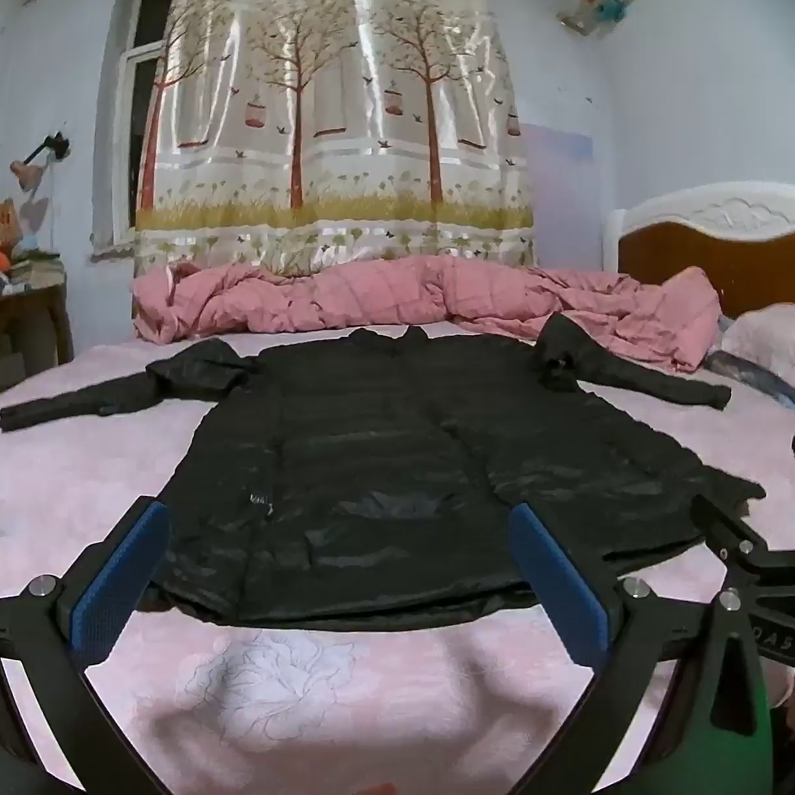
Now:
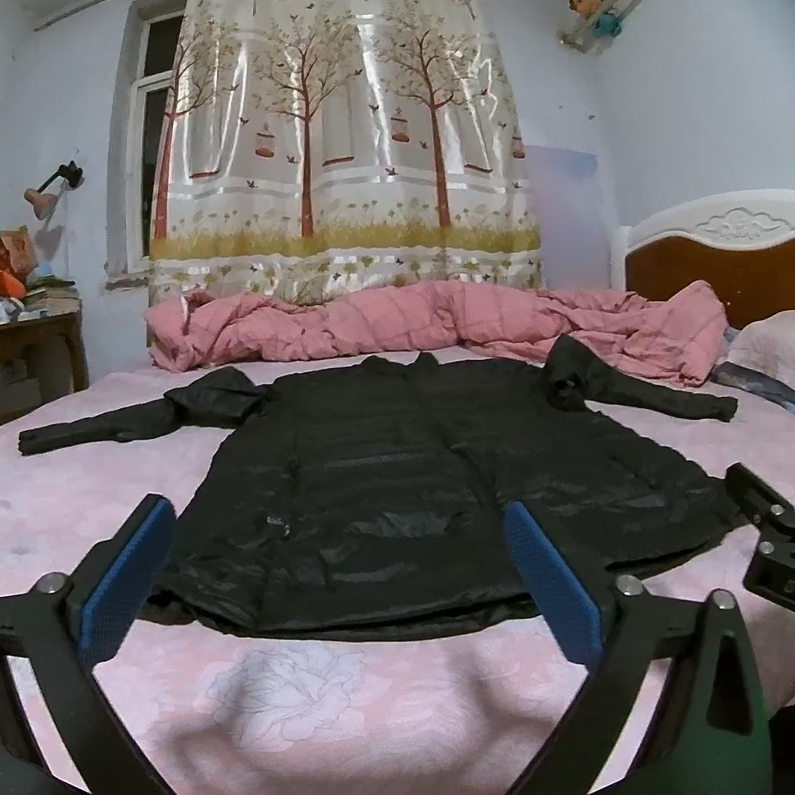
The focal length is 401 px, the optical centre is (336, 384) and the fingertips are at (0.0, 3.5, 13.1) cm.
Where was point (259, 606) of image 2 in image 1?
[241, 593]
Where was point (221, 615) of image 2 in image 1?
[200, 603]
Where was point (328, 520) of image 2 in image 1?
[314, 499]
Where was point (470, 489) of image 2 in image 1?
[462, 470]
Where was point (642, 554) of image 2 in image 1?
[639, 545]
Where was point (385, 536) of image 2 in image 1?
[373, 518]
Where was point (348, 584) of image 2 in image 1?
[335, 569]
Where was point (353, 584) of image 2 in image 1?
[340, 570]
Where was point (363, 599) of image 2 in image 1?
[350, 587]
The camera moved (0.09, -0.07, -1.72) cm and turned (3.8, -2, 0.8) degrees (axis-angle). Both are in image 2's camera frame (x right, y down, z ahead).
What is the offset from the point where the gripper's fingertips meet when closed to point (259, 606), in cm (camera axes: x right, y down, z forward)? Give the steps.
Same point in image 1: (241, 593)
Lens distortion: too large to triangulate
Estimated depth ≈ 21.9 cm
Right of the camera ≈ -4.8 cm
Down from the camera ≈ 13.9 cm
From the fingertips = (right, down, depth) - fingertips = (-4.8, 13.9, 21.9) - (0.0, 3.5, 13.1) = (-4.8, 10.4, 8.8) cm
Between the fingers? no
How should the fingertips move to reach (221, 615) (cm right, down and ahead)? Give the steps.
Same point in image 1: (200, 603)
Lens distortion: too large to triangulate
Estimated depth ≈ 21.4 cm
Right of the camera ≈ -7.2 cm
Down from the camera ≈ 14.5 cm
From the fingertips = (right, down, depth) - fingertips = (-7.2, 14.5, 21.4) - (0.0, 3.5, 13.1) = (-7.2, 11.0, 8.3) cm
Between the fingers? no
